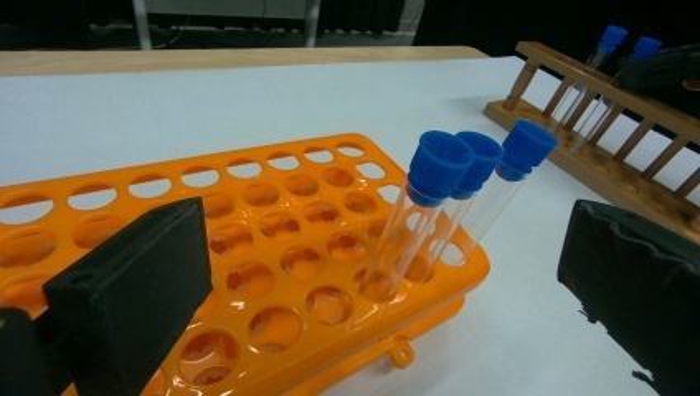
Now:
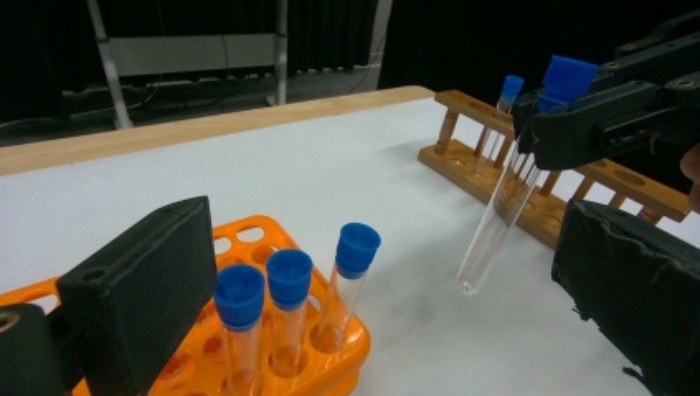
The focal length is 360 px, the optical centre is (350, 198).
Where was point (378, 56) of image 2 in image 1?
[412, 24]
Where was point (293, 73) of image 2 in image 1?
[320, 31]
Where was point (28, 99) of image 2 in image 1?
[54, 26]
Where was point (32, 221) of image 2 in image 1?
[108, 121]
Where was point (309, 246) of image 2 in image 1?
hidden
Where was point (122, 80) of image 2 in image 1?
[150, 17]
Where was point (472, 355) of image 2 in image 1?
[560, 299]
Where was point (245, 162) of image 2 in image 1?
[312, 93]
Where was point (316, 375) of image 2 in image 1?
[444, 284]
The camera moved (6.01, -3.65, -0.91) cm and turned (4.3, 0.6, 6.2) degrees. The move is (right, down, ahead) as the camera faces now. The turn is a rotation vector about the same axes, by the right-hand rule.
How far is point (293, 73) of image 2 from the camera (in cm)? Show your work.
Match in image 1: (320, 31)
Lens distortion: small
With the camera's turn undone = (320, 31) rotated by (-4.3, -0.6, -6.2) degrees = (301, 67)
Shift in x = 301 - 293 = 8 px, too small to triangulate
Estimated depth: about 236.8 cm
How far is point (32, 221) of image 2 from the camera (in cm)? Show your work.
Match in image 1: (108, 121)
Lens distortion: small
With the camera's turn undone = (108, 121) rotated by (-4.3, -0.6, -6.2) degrees = (100, 175)
Shift in x = 100 - 32 = 68 px
Pixels from centre = 100 - 350 = -250 px
Depth = (focal length * move right - pixels from centre * move ahead) / shift = (360 * 6.01 - (-250) * (-0.91)) / 68 = (2163.6 - 227.5) / 68 = 1936.1 / 68 = 28.5 cm
